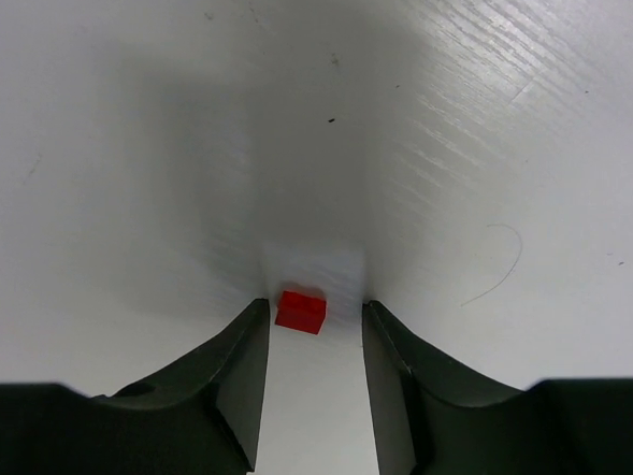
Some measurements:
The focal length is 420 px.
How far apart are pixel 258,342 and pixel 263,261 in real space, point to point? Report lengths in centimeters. About 2.8 centimetres
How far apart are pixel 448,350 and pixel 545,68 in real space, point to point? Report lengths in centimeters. About 10.2 centimetres
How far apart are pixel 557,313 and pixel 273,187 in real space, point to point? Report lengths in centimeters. About 10.6 centimetres
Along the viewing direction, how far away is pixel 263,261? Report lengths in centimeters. About 13.9 centimetres
